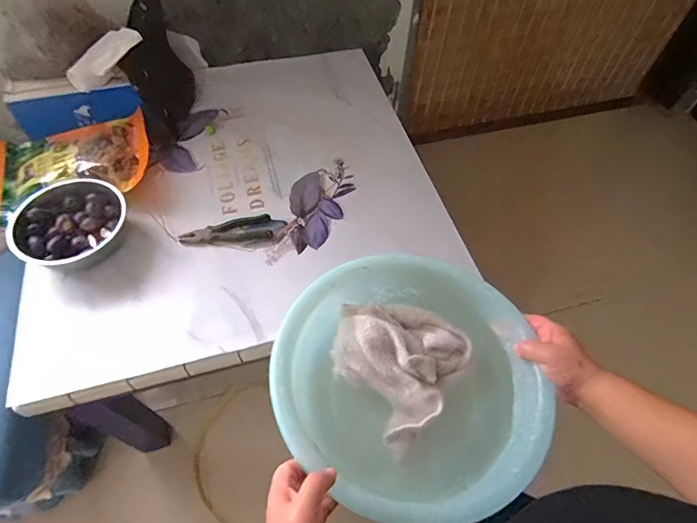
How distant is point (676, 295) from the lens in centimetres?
180.2

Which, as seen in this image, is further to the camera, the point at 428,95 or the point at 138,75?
the point at 428,95

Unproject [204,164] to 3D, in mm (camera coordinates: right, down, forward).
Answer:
(-363, -243, 1117)

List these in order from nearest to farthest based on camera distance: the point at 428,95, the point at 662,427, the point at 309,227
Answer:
the point at 662,427, the point at 309,227, the point at 428,95

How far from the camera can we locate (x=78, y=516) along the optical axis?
3.887 ft

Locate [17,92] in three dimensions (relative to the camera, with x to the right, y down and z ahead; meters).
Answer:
(-0.788, -0.403, 1.057)

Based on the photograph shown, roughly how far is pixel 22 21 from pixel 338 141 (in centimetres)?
74.7

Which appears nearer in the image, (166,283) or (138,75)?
(166,283)

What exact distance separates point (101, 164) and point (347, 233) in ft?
1.89

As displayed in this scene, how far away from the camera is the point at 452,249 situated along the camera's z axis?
0.99 meters

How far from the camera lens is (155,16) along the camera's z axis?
3.885ft

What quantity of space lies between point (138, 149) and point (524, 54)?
152.9 centimetres

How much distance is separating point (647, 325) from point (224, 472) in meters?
1.77

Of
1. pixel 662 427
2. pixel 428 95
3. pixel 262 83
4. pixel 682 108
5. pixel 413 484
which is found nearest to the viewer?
pixel 662 427

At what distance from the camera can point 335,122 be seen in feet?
3.96

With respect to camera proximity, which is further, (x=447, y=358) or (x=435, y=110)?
(x=435, y=110)

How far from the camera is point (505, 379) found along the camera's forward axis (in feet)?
1.90

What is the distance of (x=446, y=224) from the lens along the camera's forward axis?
1.02 m

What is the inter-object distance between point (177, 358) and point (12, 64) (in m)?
0.82

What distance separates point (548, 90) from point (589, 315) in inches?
40.82

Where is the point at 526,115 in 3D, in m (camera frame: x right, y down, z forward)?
(0.828, -0.680, 2.079)

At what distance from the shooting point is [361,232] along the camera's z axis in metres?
1.01

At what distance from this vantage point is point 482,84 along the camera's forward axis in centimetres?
187.1
